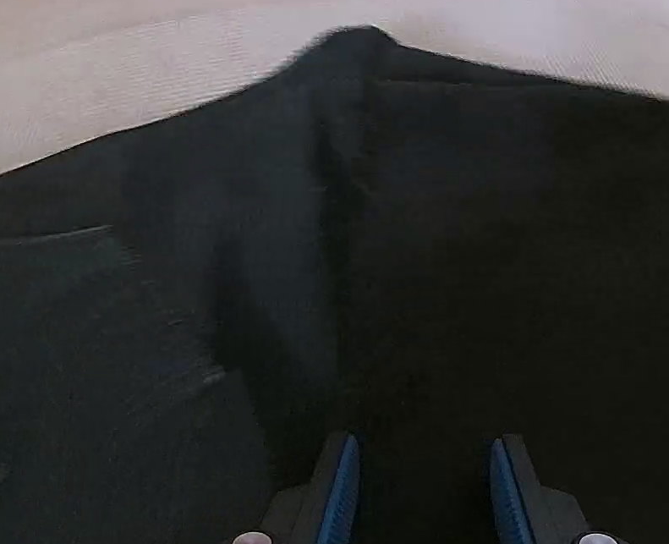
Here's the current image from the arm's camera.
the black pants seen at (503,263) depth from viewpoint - 152 mm
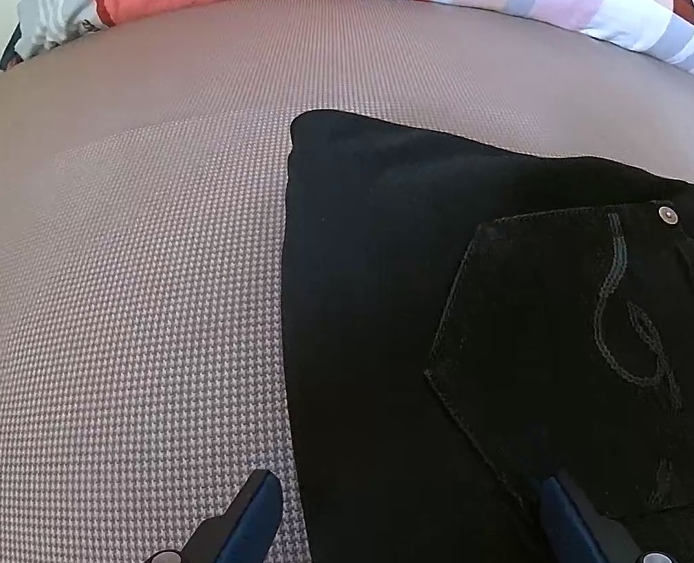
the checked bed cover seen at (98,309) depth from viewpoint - 161 mm
